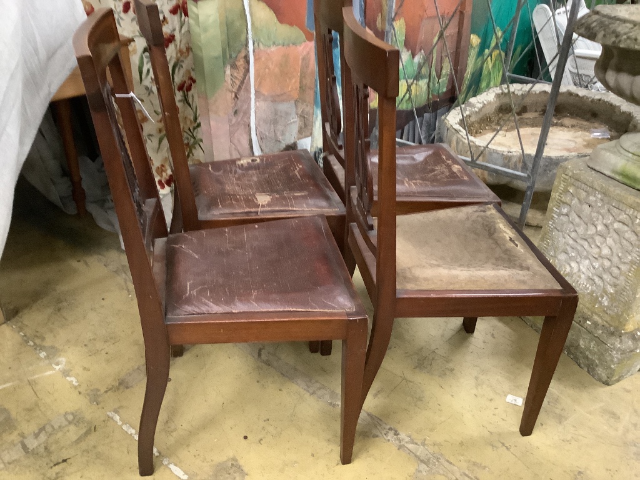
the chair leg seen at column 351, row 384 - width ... 0.04 m
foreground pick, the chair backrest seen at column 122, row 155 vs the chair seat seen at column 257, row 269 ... The chair backrest
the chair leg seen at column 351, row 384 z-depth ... 1.59 m
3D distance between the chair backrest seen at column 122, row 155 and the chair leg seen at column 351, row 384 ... 0.67 m
